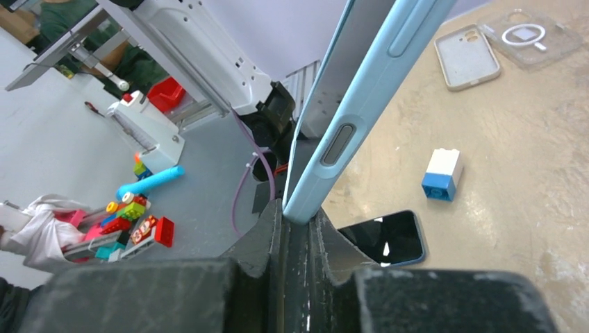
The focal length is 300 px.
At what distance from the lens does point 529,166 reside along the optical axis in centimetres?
35.3

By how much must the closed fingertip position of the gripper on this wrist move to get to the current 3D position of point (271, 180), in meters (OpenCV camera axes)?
(-0.050, -0.008, 0.402)

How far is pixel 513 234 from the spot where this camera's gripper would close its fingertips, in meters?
0.292

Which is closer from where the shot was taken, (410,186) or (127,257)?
(410,186)

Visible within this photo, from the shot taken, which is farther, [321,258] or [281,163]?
[281,163]

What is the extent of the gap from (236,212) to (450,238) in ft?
1.216

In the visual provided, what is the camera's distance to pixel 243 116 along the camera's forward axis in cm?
48.4

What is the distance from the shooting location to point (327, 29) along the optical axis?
2.280 feet

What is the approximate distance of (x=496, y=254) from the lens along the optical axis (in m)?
0.319

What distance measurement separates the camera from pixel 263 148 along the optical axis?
2.072 ft

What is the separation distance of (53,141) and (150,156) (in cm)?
202.2

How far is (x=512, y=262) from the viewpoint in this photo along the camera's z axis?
307mm

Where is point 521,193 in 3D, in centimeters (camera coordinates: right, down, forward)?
(25.3, 2.6, 34.0)

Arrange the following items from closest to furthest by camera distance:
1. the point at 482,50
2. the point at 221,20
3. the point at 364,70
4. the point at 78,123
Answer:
the point at 364,70 < the point at 482,50 < the point at 221,20 < the point at 78,123

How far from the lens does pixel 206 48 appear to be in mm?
396

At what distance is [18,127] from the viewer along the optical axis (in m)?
2.046

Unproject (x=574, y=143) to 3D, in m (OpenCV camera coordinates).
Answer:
(0.315, -0.031, 0.342)

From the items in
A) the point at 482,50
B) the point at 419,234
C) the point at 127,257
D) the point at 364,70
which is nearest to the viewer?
the point at 364,70

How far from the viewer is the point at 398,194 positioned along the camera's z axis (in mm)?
423

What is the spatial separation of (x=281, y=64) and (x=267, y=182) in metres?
0.361

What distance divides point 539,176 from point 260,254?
0.386m

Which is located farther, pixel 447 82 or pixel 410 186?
pixel 447 82

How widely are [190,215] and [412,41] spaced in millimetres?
646

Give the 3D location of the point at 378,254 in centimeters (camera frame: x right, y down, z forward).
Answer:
(9.8, 10.6, 38.0)

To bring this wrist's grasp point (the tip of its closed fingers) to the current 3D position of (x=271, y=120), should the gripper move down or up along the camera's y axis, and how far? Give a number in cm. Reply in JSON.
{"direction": "up", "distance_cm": 10.5}

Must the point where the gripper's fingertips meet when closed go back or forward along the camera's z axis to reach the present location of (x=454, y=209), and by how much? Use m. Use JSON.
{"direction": "forward", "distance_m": 0.222}

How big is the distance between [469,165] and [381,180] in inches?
4.64
